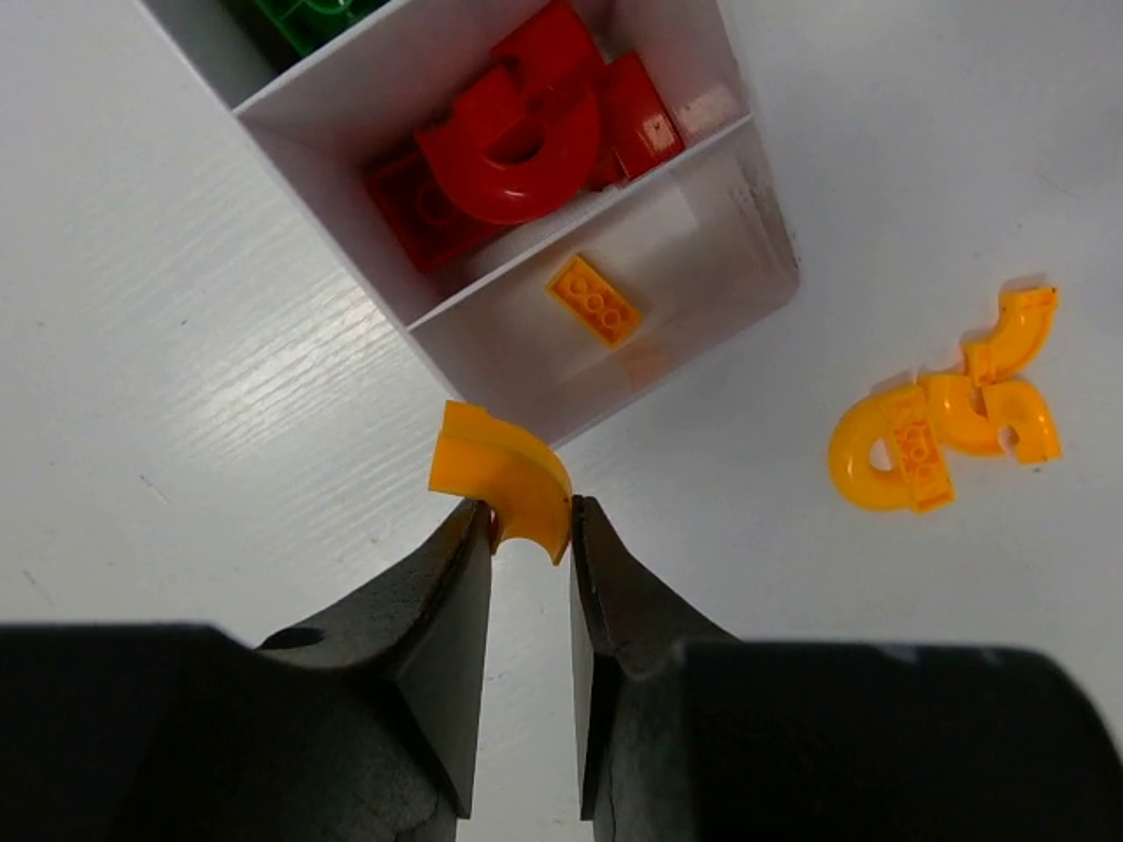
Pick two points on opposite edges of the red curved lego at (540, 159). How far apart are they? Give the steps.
True size ≈ 4.6 cm
Edges: (435, 177), (599, 149)
Size in pixels = √((599 − 435)² + (177 − 149)²) = 166 px
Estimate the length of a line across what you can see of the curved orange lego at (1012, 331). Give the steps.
True size ≈ 4.1 cm
Edges: (974, 383), (1046, 288)
Size in pixels = √((1046 − 974)² + (383 − 288)²) = 119 px
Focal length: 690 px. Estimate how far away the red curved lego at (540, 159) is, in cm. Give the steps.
Depth = focal length × true size ÷ size in pixels = 690 × 4.6 ÷ 166 = 19.1 cm
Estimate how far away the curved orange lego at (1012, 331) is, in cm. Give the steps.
Depth = focal length × true size ÷ size in pixels = 690 × 4.1 ÷ 119 = 23.8 cm
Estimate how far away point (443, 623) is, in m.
0.079
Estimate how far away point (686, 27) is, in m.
0.156
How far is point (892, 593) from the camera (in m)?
0.280
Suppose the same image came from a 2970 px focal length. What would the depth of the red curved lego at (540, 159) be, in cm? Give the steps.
Depth = focal length × true size ÷ size in pixels = 2970 × 4.6 ÷ 166 = 82.3 cm
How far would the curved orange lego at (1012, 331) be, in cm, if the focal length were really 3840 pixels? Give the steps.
Depth = focal length × true size ÷ size in pixels = 3840 × 4.1 ÷ 119 = 132.3 cm
